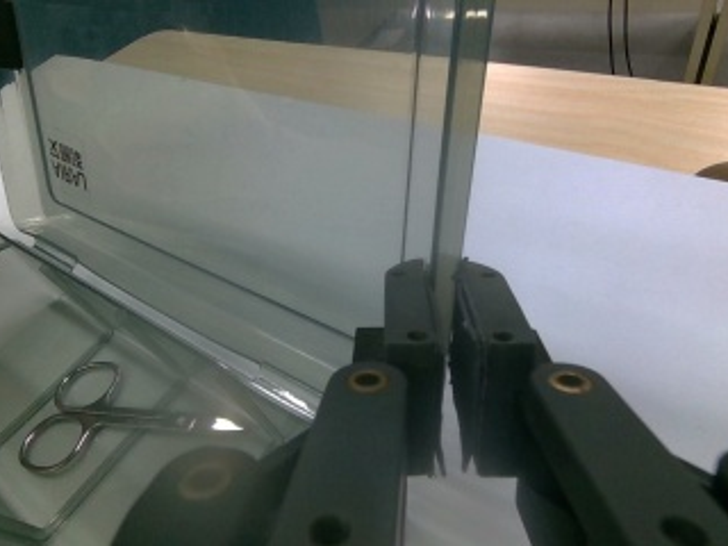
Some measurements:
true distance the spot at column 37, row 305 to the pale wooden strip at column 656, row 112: 12.6 in.
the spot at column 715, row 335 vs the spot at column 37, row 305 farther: The spot at column 37, row 305.
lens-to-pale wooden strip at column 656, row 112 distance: 10.0 in.
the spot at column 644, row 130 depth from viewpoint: 9.7 in.
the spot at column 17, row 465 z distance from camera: 7.1 in.
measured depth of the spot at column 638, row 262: 6.7 in.
